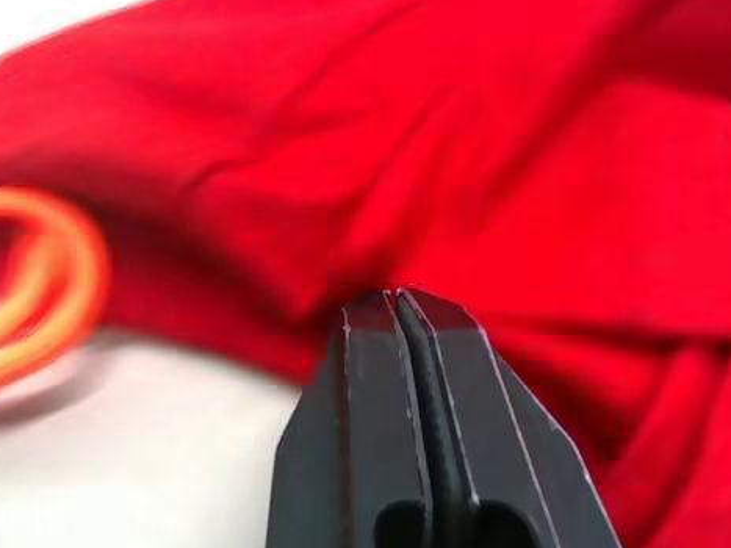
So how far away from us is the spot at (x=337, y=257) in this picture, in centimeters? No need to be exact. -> 9 cm.
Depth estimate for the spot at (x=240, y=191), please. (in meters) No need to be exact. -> 0.09 m.
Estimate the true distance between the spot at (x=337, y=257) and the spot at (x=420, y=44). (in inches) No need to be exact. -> 2 in.
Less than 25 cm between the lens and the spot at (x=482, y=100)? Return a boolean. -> True
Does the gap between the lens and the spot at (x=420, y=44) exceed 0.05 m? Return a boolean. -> True
